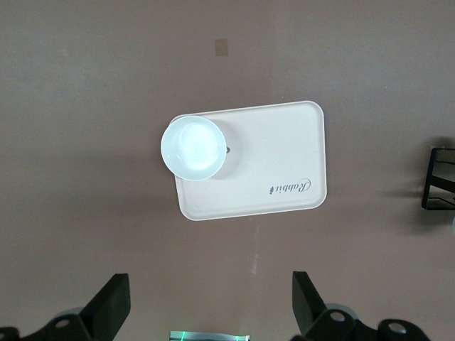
distance camera the white bowl
[cm]
=> approximately 53.2 cm
Width across the white bowl, please. [cm]
=> approximately 11.7 cm
